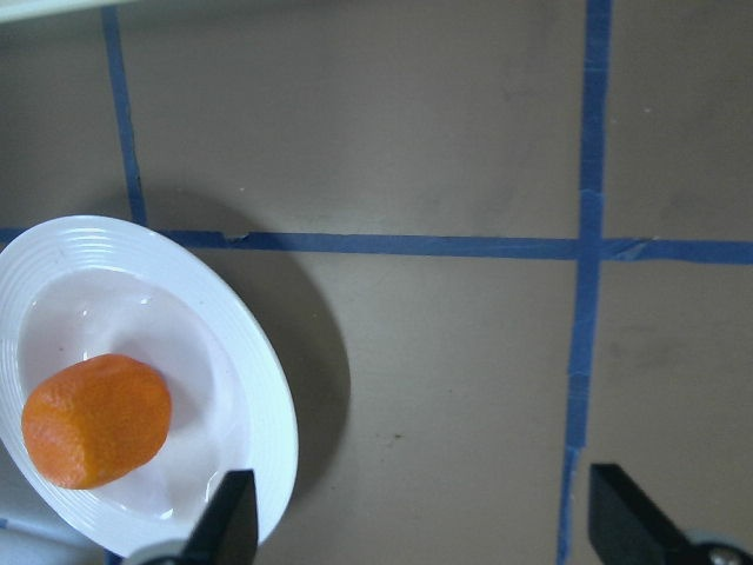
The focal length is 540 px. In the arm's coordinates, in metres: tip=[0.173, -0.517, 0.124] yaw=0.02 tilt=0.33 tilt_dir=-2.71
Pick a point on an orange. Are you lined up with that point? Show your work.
Orange: pixel (95, 420)
Spot straight below the gripper: (476, 345)
Gap right in the image ≈ -0.190 m
Gap up in the image ≈ -0.038 m
Image right, in the arm's axes = (cos(yaw), sin(yaw)) = (cos(0.02), sin(0.02)) = (1.000, 0.020)
Image up, in the arm's axes = (-sin(yaw), cos(yaw)) = (-0.020, 1.000)
Move = gap right * image right + gap up * image up = -0.190 * (1.000, 0.020) + (-0.038) * (-0.020, 1.000) = (-0.189, -0.042) m
New position = tip + move = (0.173, -0.517) + (-0.189, -0.042) = (-0.016, -0.559) m
Length of the move = sqrt((-0.189)^2 + (-0.042)^2) = 0.194 m
Lined up (within 0.02 m)? 0.194 >= 0.02, so no
